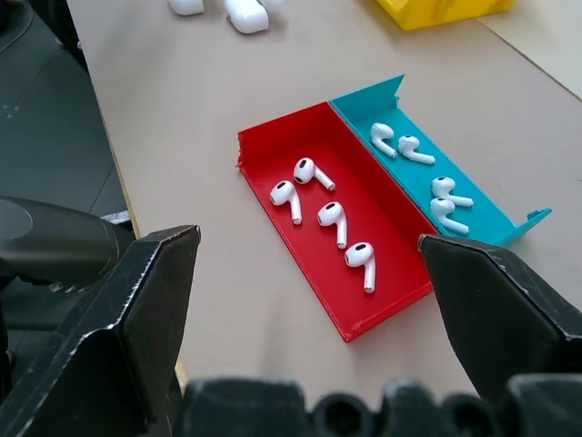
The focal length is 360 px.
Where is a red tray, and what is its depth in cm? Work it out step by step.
Position in the image: (385, 218)
Edges: (286, 115), (404, 308)
Apparent size = √((404 - 286)² + (308 - 115)²) = 226 px
Actual size ≈ 15.0 cm
Distance = focal length · actual size / apparent size = 360 · 15.0 / 226 = 23.9 cm
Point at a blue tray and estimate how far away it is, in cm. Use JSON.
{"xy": [370, 105], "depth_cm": 29.1}
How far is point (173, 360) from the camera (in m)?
0.08
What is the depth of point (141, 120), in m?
0.28
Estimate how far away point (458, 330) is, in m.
0.08
